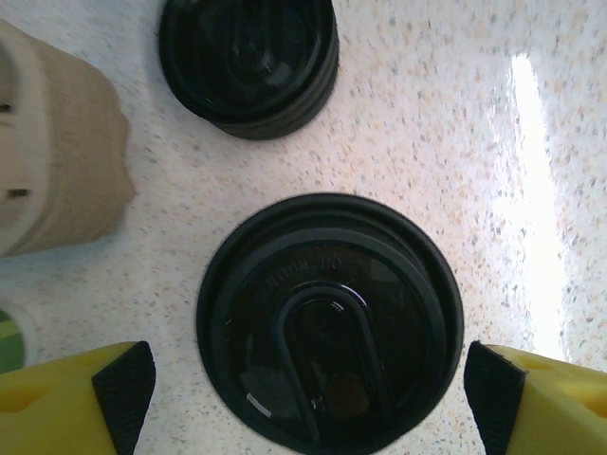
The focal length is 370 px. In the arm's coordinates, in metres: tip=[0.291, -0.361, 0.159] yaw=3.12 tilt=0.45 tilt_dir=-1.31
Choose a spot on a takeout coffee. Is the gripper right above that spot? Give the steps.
Takeout coffee: at (329, 317)
Spot straight below the gripper: (317, 337)
Error right in the picture ≈ 0.004 m
Error up in the picture ≈ 0.006 m
Picture right, in the arm's axes = (cos(yaw), sin(yaw)) = (cos(3.12), sin(3.12)) = (-1.000, 0.022)
Picture up, in the arm's axes = (-sin(yaw), cos(yaw)) = (-0.022, -1.000)
Move = error right * picture right + error up * picture up = 0.004 * (-1.000, 0.022) + 0.006 * (-0.022, -1.000) = (-0.004, -0.006) m
Target = tip + move = (0.291, -0.361) + (-0.004, -0.006) = (0.287, -0.367) m
Length of the move = sqrt((-0.004)^2 + (-0.006)^2) = 0.007 m
Lined up (within 0.02 m)? 0.007 < 0.02, so yes
